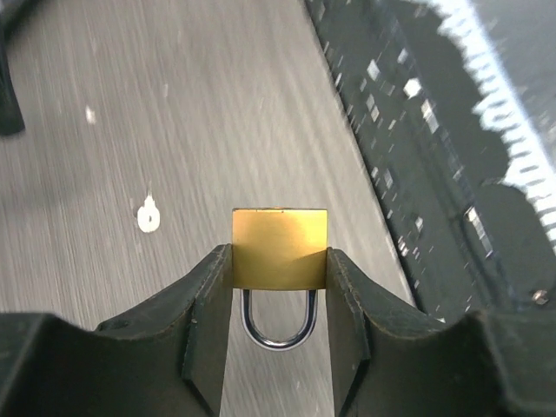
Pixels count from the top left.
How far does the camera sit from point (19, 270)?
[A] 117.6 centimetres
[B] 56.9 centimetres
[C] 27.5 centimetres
C
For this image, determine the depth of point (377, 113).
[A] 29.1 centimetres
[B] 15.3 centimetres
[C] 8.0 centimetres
A
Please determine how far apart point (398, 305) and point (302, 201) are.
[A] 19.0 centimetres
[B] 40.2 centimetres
A
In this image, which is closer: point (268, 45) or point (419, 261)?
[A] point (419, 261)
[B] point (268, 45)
A
